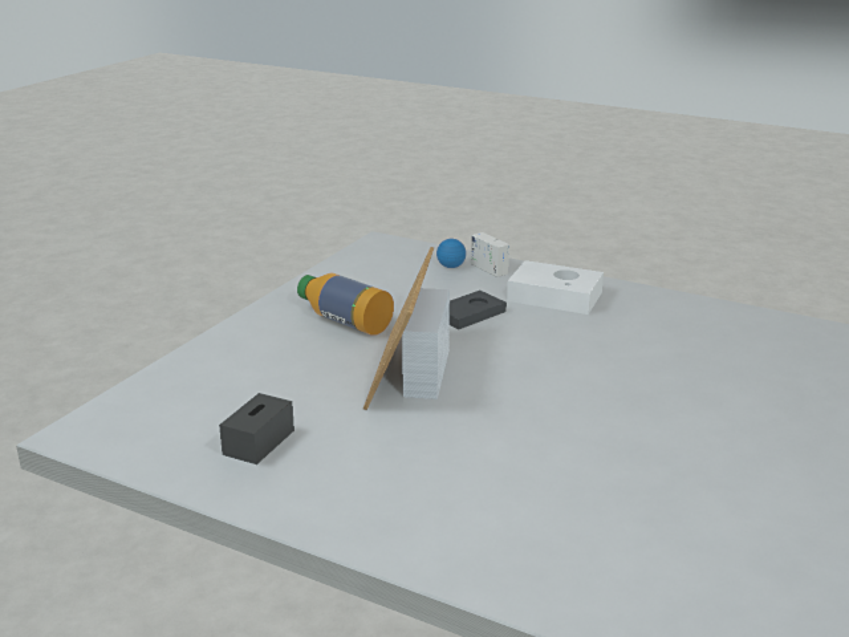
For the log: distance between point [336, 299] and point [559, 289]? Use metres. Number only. 0.269
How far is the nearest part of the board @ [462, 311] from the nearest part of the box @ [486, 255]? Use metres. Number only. 0.074
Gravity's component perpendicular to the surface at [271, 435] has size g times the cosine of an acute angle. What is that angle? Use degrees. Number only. 90
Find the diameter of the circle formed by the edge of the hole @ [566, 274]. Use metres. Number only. 0.032
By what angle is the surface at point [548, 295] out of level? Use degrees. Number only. 90
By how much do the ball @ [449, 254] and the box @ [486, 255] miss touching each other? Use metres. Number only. 0.009
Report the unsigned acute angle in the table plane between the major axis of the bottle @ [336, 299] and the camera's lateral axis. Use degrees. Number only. 40
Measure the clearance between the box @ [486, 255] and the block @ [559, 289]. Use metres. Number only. 0.027
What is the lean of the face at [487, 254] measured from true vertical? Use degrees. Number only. 0
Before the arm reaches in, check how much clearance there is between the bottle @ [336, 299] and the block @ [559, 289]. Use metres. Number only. 0.154
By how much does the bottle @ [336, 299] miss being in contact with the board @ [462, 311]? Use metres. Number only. 0.053
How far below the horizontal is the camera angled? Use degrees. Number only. 26
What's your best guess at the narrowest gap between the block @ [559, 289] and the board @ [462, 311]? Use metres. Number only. 0.023
